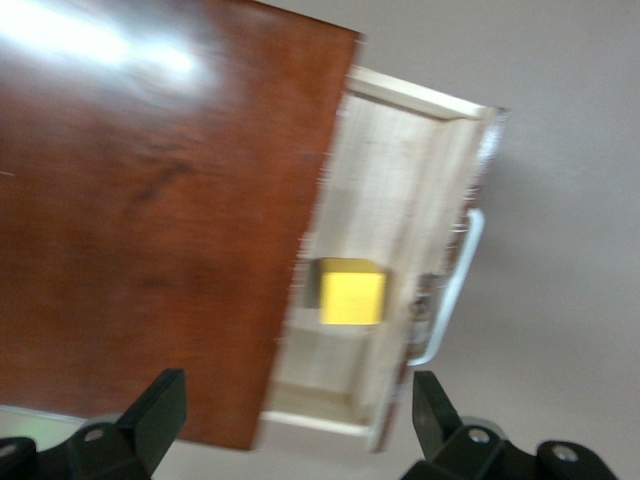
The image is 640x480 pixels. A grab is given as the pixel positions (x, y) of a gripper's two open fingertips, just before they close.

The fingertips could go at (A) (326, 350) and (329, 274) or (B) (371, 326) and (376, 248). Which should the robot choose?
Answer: B

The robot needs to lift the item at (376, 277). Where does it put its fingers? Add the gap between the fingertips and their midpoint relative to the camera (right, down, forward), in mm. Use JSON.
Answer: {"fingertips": [[311, 287], [385, 288]], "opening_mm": 71, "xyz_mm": [24, 42, 370]}

